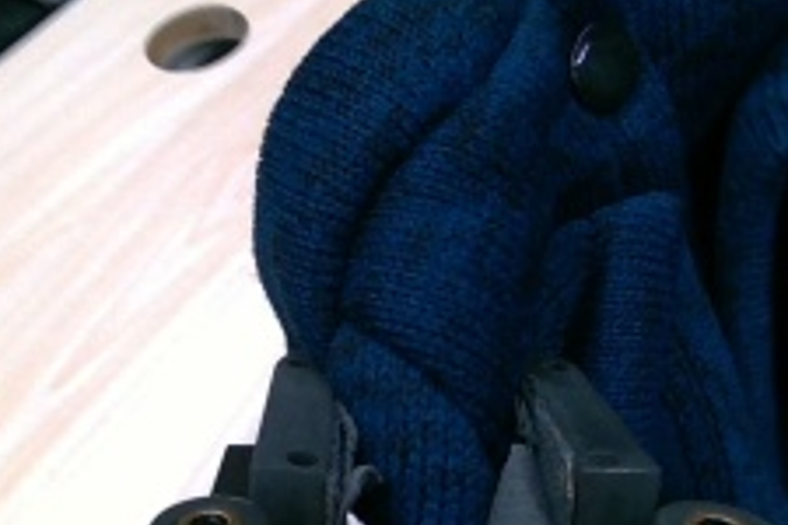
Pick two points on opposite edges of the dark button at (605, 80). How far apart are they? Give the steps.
True size: about 1.1 cm
Edge pixels: (605, 26), (605, 113)
Apparent size = 113 - 26 = 87 px
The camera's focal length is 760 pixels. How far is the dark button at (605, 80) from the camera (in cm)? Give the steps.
Depth = focal length * true size / apparent size = 760 * 1.1 / 87 = 9.6 cm
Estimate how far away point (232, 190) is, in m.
0.30
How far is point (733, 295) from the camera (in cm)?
11.6
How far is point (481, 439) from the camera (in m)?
0.09
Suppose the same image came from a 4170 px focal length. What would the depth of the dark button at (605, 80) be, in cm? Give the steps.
Depth = focal length * true size / apparent size = 4170 * 1.1 / 87 = 52.7 cm
